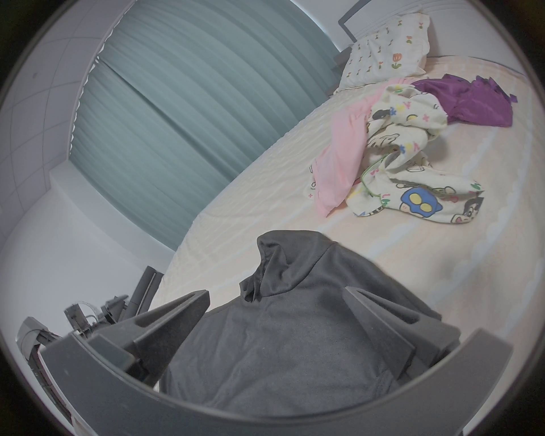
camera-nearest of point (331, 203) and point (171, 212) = point (331, 203)
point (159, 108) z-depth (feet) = 3.2
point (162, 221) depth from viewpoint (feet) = 5.9
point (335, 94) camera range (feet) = 2.6
